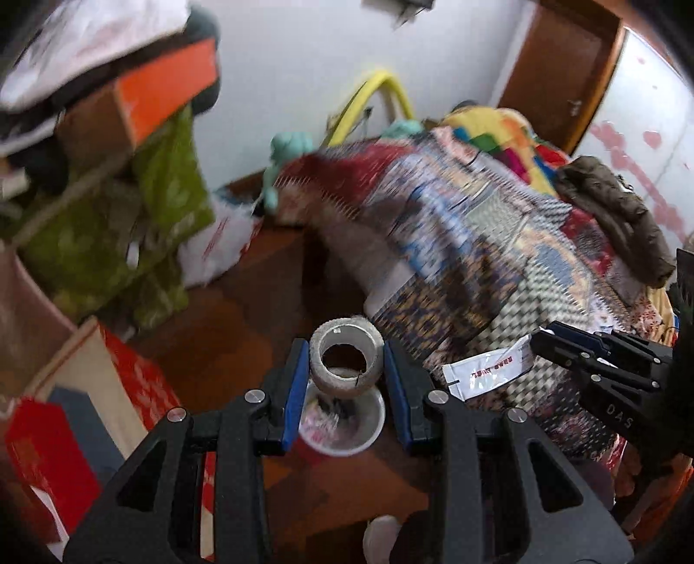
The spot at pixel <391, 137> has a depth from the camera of 82.5 centimetres.
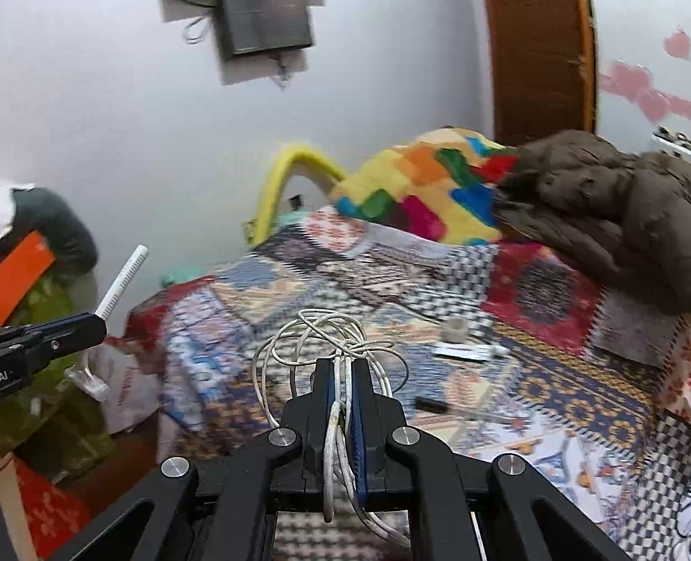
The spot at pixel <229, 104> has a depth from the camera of 112.0 centimetres.
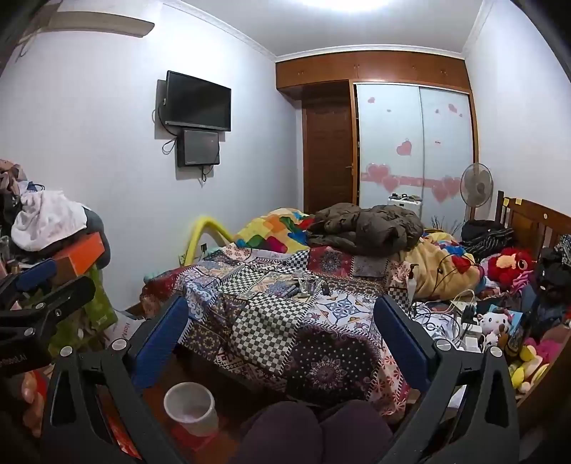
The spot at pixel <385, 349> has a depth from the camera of 51.6 centimetres.
